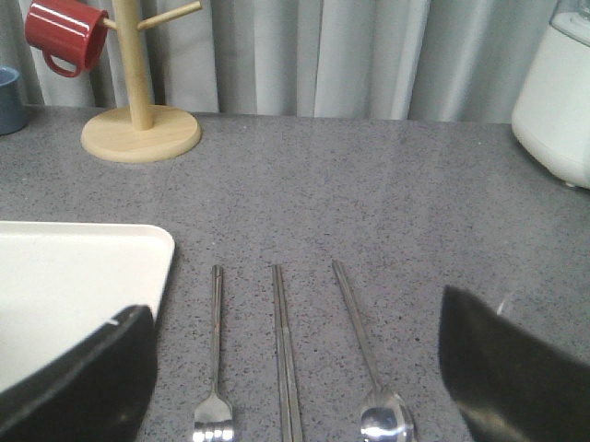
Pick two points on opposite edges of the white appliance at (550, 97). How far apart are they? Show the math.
Physical span ≈ 17.9 cm
Opposite edges: (550, 20), (550, 171)
Span in the image = 171 − 20 = 151 px
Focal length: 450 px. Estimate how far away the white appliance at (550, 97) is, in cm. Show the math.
Depth = focal length × physical span / span in the image = 450 × 17.9 / 151 = 53.3 cm
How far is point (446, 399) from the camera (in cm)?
32.2
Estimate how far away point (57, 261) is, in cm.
40.5
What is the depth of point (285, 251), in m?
0.436
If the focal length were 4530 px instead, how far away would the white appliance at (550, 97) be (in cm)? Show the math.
Depth = focal length × physical span / span in the image = 4530 × 17.9 / 151 = 537.0 cm
